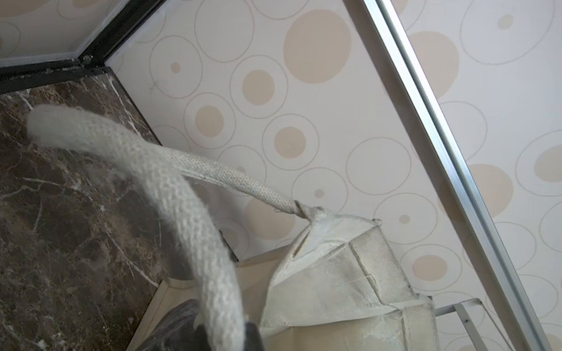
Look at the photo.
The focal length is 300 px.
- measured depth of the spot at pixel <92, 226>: 34.1 centimetres
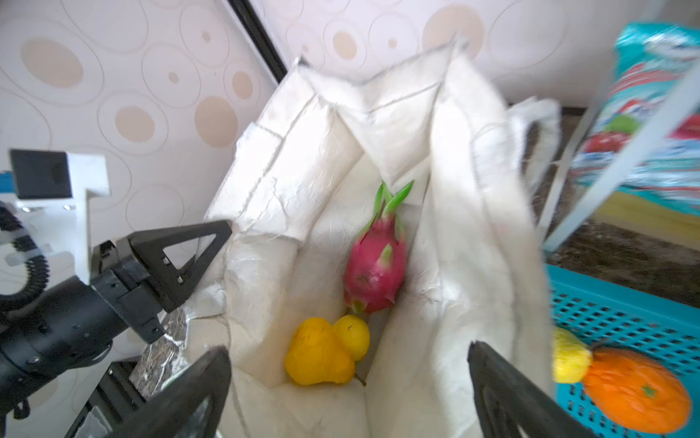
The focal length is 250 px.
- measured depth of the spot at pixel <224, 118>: 58.2 centimetres
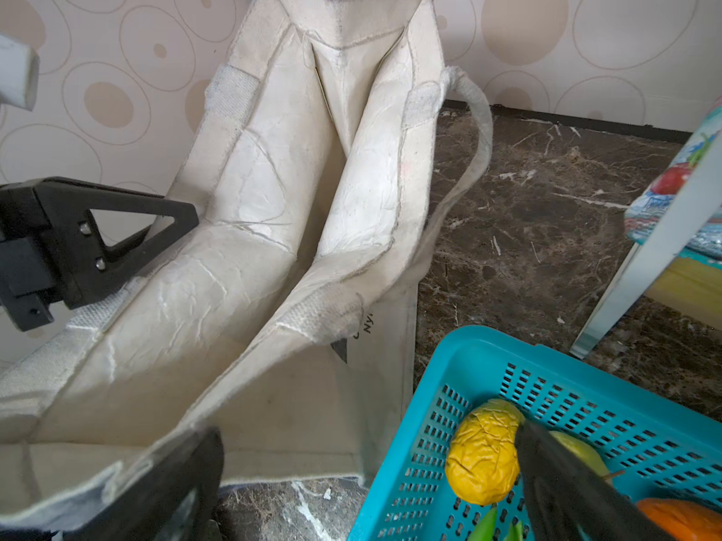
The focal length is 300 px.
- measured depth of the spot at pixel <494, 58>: 42.6 centimetres
